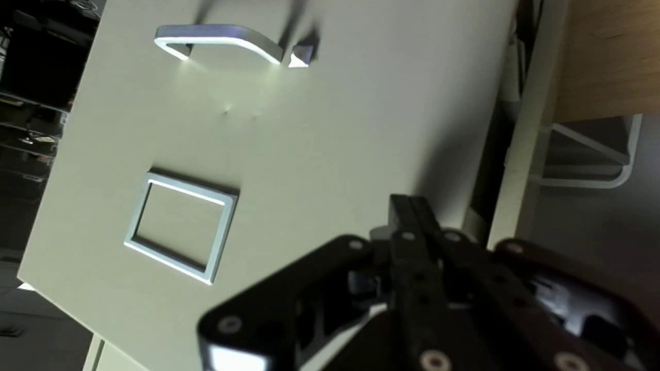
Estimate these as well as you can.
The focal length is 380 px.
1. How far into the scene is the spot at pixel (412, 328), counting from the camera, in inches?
about 3.0 inches
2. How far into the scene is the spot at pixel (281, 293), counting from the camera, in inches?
about 3.8 inches
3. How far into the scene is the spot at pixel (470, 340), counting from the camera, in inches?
about 3.1 inches
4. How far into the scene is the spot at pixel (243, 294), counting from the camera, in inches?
about 3.8 inches
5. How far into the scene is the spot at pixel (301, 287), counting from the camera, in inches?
about 3.9 inches
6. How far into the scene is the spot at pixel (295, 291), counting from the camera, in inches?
about 3.8 inches
